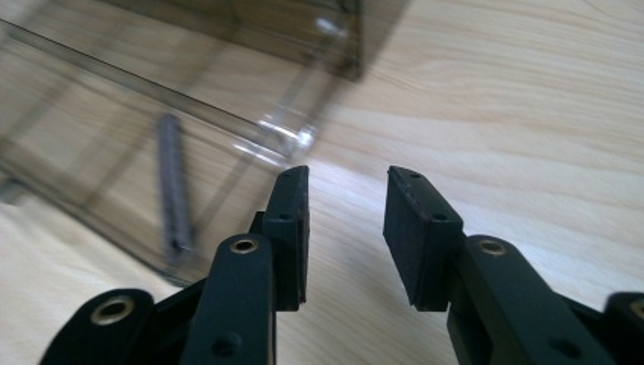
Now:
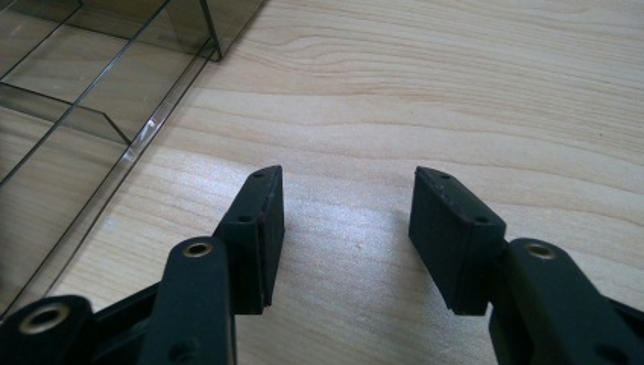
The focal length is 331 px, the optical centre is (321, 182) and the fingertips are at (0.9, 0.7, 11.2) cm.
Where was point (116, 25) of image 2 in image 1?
[268, 42]
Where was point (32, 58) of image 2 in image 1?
[199, 70]
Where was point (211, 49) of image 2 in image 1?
[349, 68]
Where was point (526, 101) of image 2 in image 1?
out of view
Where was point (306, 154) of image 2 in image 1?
[437, 177]
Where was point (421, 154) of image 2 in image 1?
[547, 187]
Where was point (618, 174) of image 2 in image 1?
out of view
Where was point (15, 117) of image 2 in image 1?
[194, 122]
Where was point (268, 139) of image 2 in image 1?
[402, 159]
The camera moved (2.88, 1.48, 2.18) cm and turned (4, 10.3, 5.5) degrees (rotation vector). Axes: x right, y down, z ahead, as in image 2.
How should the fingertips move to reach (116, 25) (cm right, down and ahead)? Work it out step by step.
In image 1: (268, 42)
Lens distortion: small
Without the rotation = (268, 42) rotated by (-4, -10.3, -5.5) degrees = (194, 71)
Disparity in x = 194 - 116 = 78 px
Pixels from centre = 194 - 321 = -127 px
Depth = (focal length * move right - pixels from centre * move ahead) / disparity = (331 * 2.88 - (-127) * 2.18) / 78 = (953.28 - (-276.86)) / 78 = 1230.14 / 78 = 15.8 cm
Right of the camera: about -9.9 cm
Down from the camera: about -7.6 cm
From the fingertips = (right, down, depth) - fingertips = (-9.9, -7.6, 15.8) - (0.9, 0.7, 11.2) = (-10.8, -8.3, 4.6) cm
Between the fingers? no
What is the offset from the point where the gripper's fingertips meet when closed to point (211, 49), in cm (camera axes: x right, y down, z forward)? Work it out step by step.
In image 1: (349, 68)
Lens distortion: small
Without the rotation = (349, 68) rotated by (-4, -10.3, -5.5) degrees = (280, 94)
Disparity in x = 280 - 211 = 69 px
Pixels from centre = 280 - 321 = -41 px
Depth = (focal length * move right - pixels from centre * move ahead) / disparity = (331 * 2.88 - (-41) * 2.18) / 69 = (953.28 - (-89.38)) / 69 = 1042.66 / 69 = 15.1 cm
Right of the camera = (x - centre x) * depth / focal length = (211 - 321) * 15.1 / 331 = -5.0 cm
Down from the camera = (y - centre y) * depth / focal length = (49 - 182) * 15.1 / 331 = -6.1 cm
From the fingertips = (right, down, depth) - fingertips = (-5.0, -6.1, 15.1) - (0.9, 0.7, 11.2) = (-5.9, -6.8, 3.9) cm
Between the fingers? no
